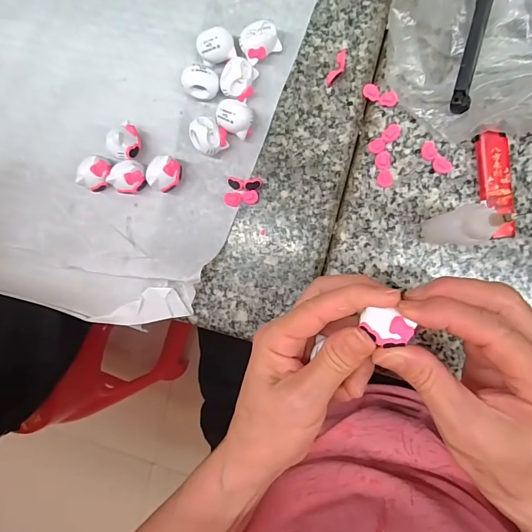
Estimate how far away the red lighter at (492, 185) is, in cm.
25.2
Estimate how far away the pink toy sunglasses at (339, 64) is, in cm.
26.2
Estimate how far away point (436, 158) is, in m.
0.257
